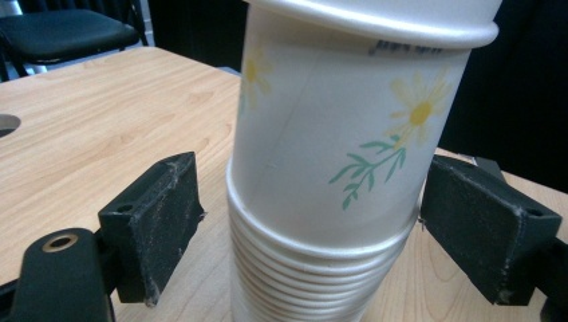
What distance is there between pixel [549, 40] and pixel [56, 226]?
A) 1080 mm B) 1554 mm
A
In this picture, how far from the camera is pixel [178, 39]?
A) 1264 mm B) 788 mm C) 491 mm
A
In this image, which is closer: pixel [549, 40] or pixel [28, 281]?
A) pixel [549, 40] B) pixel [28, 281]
B
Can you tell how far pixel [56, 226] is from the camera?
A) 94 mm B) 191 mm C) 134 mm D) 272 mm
B
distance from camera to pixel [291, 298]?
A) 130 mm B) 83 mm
B
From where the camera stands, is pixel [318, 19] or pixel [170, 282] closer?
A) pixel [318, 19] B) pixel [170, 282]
A
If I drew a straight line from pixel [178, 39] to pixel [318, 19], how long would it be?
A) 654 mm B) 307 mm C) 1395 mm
C
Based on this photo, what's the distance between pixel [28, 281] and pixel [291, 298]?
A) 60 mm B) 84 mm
A
